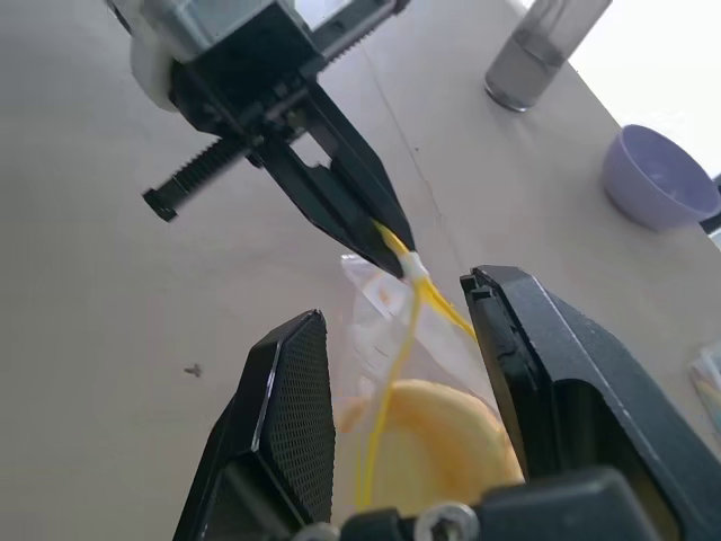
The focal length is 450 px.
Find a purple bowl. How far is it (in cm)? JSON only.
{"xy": [651, 200], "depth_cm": 47.2}
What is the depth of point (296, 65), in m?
0.15
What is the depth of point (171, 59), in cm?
13.8
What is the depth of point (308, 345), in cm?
9.4
